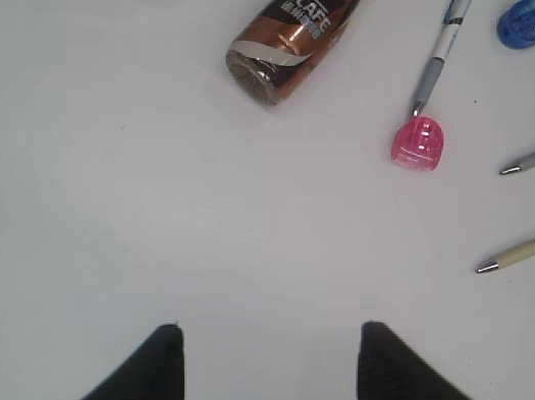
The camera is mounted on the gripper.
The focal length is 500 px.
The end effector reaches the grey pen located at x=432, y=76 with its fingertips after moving one hundred thirty-five millimetres to the right, forty millimetres up and three hundred twenty-nine millimetres forward.
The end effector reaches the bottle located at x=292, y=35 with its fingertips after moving eighteen millimetres to the right, seventy-two millimetres up and two hundred eighty-two millimetres forward.
